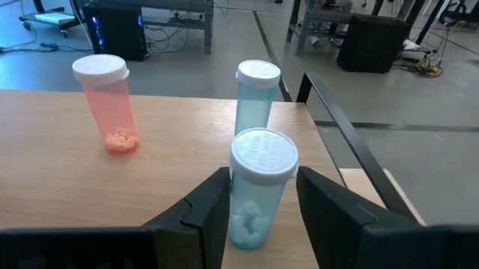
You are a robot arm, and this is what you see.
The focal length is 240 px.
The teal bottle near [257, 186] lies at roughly 4 inches from the camera.
